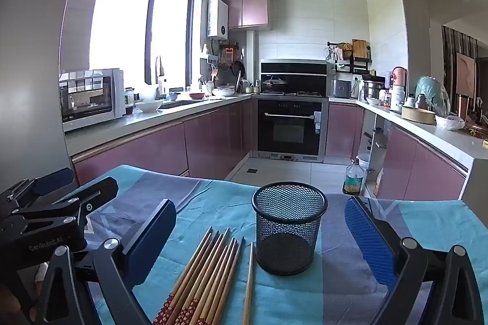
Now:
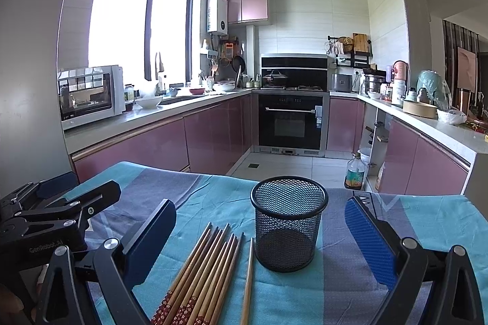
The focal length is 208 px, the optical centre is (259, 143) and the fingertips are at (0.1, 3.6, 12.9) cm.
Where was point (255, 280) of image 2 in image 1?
[256, 283]
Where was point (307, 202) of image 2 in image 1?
[307, 207]
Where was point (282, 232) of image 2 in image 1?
[282, 237]
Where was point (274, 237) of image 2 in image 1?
[275, 242]
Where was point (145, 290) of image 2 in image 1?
[147, 292]
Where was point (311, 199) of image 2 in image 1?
[311, 205]
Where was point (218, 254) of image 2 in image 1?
[219, 258]
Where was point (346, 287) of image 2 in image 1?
[346, 290]
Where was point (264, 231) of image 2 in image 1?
[265, 235]
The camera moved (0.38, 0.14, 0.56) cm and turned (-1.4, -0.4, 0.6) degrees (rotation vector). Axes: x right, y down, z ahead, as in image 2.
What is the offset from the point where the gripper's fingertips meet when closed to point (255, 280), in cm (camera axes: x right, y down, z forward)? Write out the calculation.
In image 1: (256, 283)
Lens distortion: too large to triangulate
Estimated depth ≈ 19.9 cm
Right of the camera ≈ -0.4 cm
Down from the camera ≈ 15.5 cm
Offset = (right, down, depth) - fingertips = (-0.4, 15.5, 19.9) - (0.1, 3.6, 12.9) = (-0.5, 11.9, 7.0) cm
Would the fingertips close on that exact spot? no
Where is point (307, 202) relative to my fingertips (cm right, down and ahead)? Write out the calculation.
In image 1: (307, 207)
Lens distortion: small
With the camera's turn undone = (307, 207) rotated by (1.4, 0.4, -0.6) degrees = (309, 201)
Disparity in x = 309 - 307 = 2 px, too small to triangulate
Estimated depth ≈ 23.2 cm
Right of the camera ≈ 5.6 cm
Down from the camera ≈ 6.9 cm
Offset = (right, down, depth) - fingertips = (5.6, 6.9, 23.2) - (0.1, 3.6, 12.9) = (5.5, 3.3, 10.3) cm
Would the fingertips close on that exact spot? no
